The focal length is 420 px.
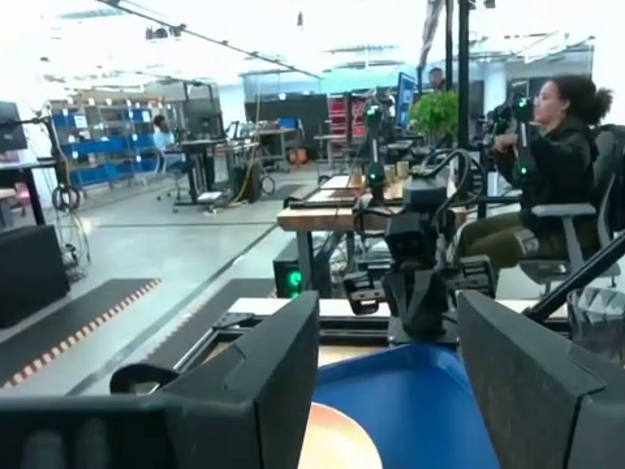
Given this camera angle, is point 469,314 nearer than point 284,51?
Yes

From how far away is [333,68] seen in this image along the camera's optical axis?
523.2cm

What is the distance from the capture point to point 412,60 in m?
5.025

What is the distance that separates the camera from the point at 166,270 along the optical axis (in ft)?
12.318

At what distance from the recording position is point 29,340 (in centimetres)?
275.1

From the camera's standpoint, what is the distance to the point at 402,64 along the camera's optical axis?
5.052 metres

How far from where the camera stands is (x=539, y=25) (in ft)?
14.148

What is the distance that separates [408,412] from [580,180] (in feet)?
5.768

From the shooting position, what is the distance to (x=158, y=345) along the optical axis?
253.1cm

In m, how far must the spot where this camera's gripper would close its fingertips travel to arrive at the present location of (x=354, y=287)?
0.450

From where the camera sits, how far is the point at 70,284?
360.0cm

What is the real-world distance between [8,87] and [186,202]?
87.95 inches

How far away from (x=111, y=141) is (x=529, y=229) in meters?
5.280

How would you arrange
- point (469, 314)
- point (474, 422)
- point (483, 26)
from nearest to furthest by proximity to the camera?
point (469, 314), point (474, 422), point (483, 26)

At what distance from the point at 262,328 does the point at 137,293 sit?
3499 mm

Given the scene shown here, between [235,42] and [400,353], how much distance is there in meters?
5.420

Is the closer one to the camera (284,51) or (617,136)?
(617,136)

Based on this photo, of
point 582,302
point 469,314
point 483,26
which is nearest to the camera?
point 469,314

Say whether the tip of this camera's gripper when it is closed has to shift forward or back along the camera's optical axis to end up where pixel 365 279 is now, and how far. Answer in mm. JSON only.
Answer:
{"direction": "forward", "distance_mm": 442}

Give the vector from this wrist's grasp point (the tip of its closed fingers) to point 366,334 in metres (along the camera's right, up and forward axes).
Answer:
(0.072, -0.150, 0.607)

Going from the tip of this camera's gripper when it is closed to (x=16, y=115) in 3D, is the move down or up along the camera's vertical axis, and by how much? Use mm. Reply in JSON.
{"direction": "up", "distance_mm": 1022}

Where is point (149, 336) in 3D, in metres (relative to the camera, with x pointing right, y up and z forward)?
(-0.979, -0.619, 2.650)

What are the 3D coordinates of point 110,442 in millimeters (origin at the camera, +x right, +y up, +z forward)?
(-17, -18, 37)

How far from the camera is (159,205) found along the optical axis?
241.52 inches

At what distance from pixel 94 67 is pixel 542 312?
6.088 metres

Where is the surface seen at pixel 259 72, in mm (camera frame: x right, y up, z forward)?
(-651, 2052, 5434)

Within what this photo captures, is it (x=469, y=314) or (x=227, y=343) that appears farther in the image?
(x=227, y=343)
